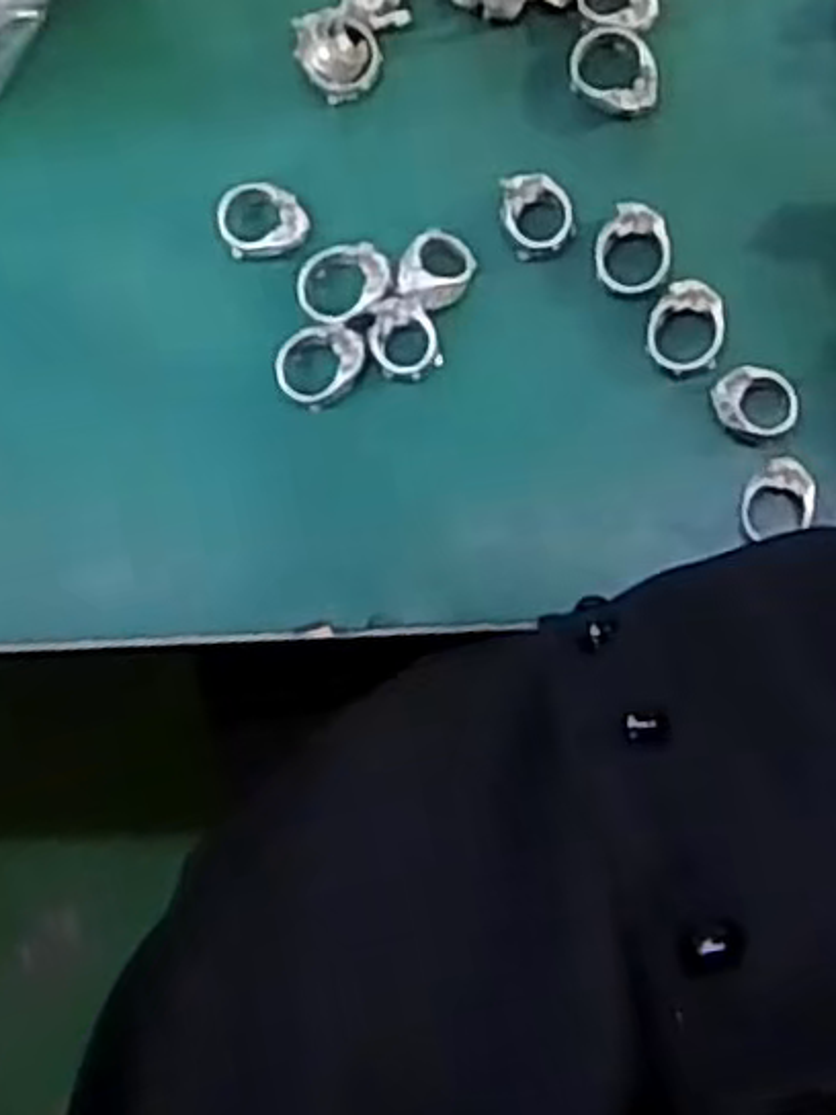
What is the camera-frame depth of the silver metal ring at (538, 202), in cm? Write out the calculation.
Opposite edges: (537, 172), (537, 258)
Physical span parallel to the image plane ≈ 3.0 cm
Span in the image = 258 - 172 = 86 px
Focal length ≈ 1280 px
Distance from the camera = focal length × physical span / span in the image = 1280 × 3.0 / 86 = 44.7 cm
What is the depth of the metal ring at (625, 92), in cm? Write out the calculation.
Opposite edges: (568, 71), (659, 71)
Physical span parallel to the image plane ≈ 3.2 cm
Span in the image = 659 - 568 = 91 px
Distance from the camera = focal length × physical span / span in the image = 1280 × 3.2 / 91 = 45.0 cm
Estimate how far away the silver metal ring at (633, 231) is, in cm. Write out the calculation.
Opposite edges: (632, 202), (632, 297)
Physical span parallel to the image plane ≈ 3.3 cm
Span in the image = 297 - 202 = 95 px
Distance from the camera = focal length × physical span / span in the image = 1280 × 3.3 / 95 = 44.5 cm
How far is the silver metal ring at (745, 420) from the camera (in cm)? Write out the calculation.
Opposite edges: (710, 401), (799, 402)
Physical span parallel to the image plane ≈ 3.0 cm
Span in the image = √((799 - 710)² + (402 - 401)²) = 89 px
Distance from the camera = focal length × physical span / span in the image = 1280 × 3.0 / 89 = 43.1 cm
